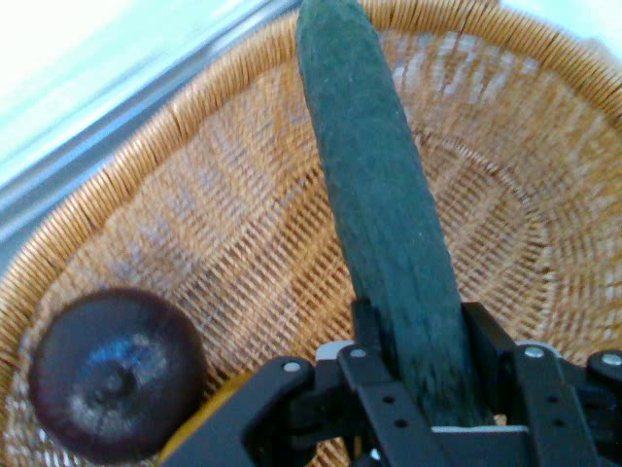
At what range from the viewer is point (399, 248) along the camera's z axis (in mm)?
168

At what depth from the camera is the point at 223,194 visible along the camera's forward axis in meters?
0.355

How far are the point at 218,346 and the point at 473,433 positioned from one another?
0.241m

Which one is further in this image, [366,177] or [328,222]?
[328,222]

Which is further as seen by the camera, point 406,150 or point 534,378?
point 406,150

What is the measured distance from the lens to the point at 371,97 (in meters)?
0.190

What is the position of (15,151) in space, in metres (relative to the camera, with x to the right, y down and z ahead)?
(-0.202, -0.056, 0.404)

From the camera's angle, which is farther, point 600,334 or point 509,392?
point 600,334

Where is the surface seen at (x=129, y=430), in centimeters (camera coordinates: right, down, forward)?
(-8.1, 8.8, 26.3)

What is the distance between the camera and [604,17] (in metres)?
0.411

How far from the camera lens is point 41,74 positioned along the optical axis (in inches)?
16.81

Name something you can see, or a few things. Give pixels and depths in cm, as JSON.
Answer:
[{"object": "dark round fruit", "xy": [114, 371], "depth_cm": 26.4}]

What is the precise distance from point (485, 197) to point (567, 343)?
3.75 inches

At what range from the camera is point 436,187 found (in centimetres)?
35.9

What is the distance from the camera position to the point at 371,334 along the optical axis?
149mm

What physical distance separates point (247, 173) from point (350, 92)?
0.177 metres

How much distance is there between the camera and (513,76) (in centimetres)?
34.4

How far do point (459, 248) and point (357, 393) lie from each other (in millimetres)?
243
